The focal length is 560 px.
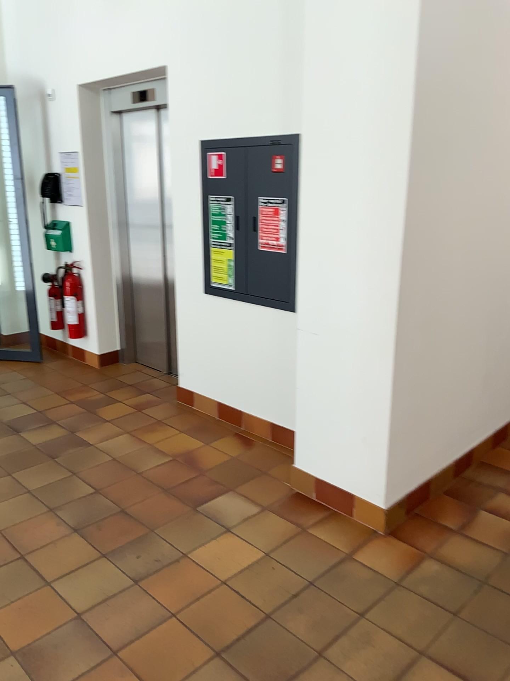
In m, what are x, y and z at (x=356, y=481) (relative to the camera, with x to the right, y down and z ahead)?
(0.49, 0.71, 2.71)

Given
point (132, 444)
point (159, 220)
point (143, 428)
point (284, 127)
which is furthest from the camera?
point (159, 220)

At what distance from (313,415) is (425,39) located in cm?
172

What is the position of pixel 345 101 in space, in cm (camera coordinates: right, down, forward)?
(38, -97, 237)

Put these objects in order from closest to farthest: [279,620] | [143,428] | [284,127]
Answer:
1. [279,620]
2. [284,127]
3. [143,428]

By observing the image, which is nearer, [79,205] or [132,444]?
[132,444]

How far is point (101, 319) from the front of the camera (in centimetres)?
489

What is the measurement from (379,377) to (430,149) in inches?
38.2

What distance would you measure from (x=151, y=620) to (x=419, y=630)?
988 millimetres

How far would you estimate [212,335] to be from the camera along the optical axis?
383 cm

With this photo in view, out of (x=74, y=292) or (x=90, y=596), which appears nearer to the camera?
(x=90, y=596)

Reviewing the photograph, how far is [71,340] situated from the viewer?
4.95 m

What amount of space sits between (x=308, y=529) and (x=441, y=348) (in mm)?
1053

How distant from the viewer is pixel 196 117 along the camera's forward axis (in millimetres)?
3523

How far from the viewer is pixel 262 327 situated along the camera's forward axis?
3.47 meters

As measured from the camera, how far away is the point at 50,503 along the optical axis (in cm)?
285

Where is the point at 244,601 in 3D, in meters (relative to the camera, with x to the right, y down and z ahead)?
(-0.04, 1.04, 2.20)

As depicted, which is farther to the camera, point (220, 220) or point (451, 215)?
point (220, 220)

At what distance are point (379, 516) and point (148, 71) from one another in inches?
124

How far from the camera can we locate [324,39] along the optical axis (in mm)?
2385

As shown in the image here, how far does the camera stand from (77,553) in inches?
97.0

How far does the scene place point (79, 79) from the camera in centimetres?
434

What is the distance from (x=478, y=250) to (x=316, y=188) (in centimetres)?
85
